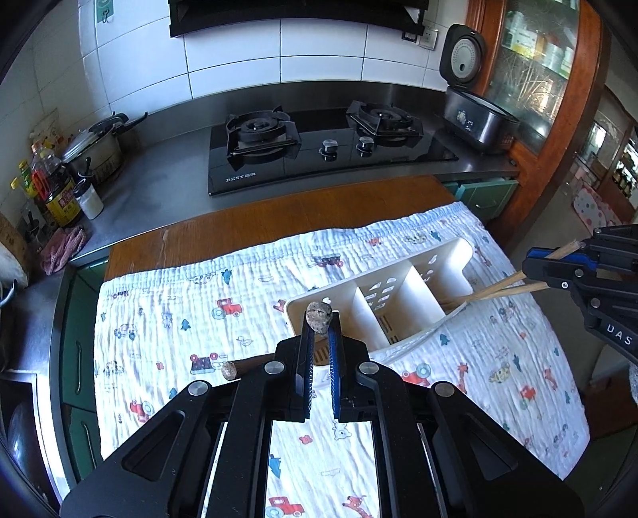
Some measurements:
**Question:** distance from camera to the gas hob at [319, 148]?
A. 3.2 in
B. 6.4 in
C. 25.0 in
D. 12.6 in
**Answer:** C.

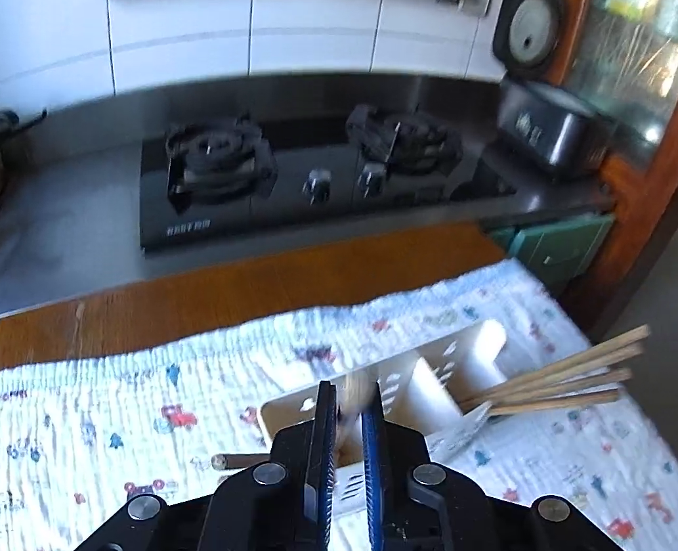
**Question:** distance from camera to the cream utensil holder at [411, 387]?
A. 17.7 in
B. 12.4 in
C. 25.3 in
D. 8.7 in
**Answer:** B.

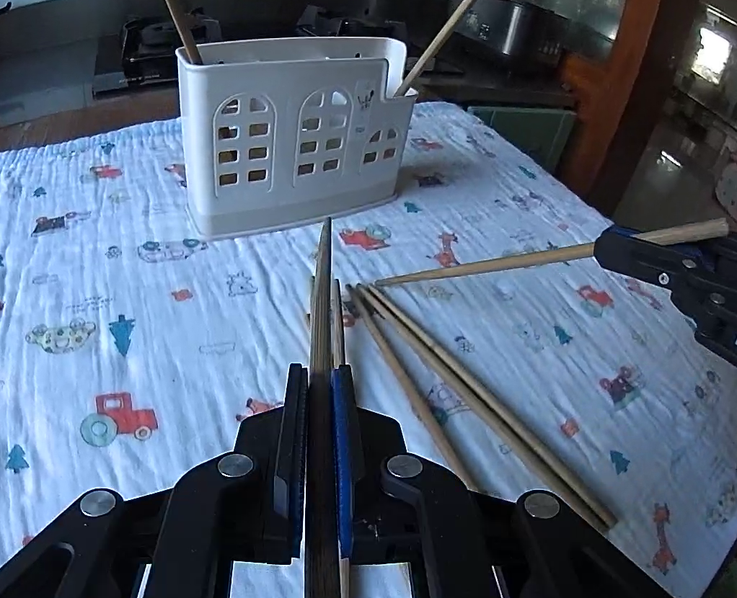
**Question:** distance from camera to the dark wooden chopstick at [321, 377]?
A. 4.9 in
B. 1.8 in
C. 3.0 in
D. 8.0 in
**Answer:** A.

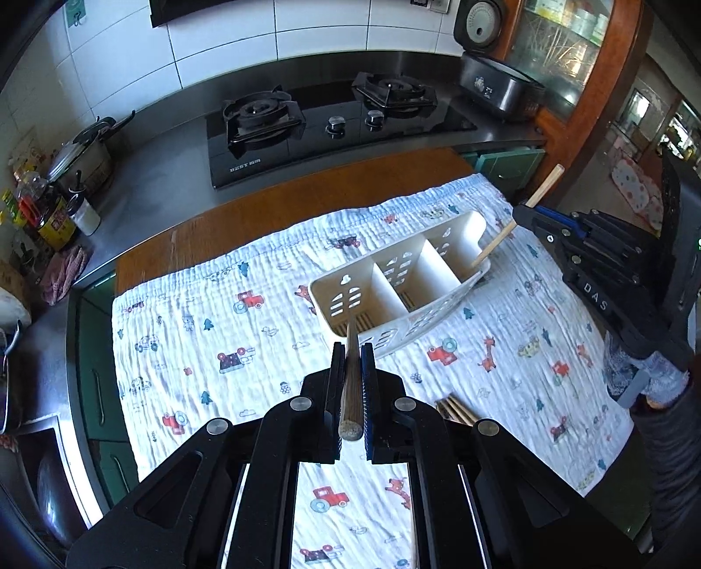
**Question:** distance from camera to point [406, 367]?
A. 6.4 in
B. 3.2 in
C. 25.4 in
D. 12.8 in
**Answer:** D.

